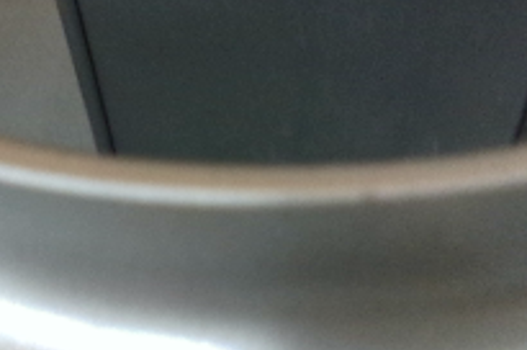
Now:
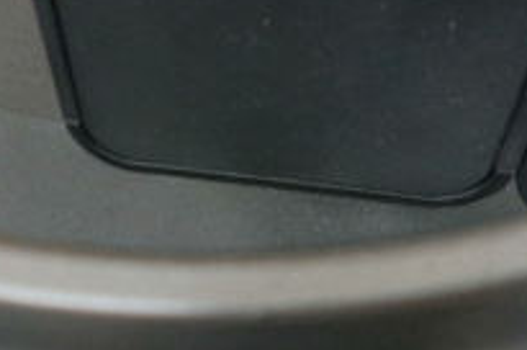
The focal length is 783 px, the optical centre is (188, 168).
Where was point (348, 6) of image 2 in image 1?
[351, 139]
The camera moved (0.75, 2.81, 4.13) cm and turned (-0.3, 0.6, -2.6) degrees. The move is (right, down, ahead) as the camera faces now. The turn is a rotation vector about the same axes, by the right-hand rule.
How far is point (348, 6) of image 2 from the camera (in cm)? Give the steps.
In image 1: (351, 139)
Lens distortion: small
Without the rotation = (351, 139) rotated by (0.3, -0.6, 2.6) degrees = (344, 142)
Disparity in y = 142 − 6 = 136 px
Pixels from centre = 142 − 168 = -26 px
Depth = (focal length × move down − pixels from centre × move ahead) / disparity = (783 × 2.81 − (-26) × 4.13) / 136 = (2200.23 − (-107.38)) / 136 = 2307.61 / 136 = 17.0 cm
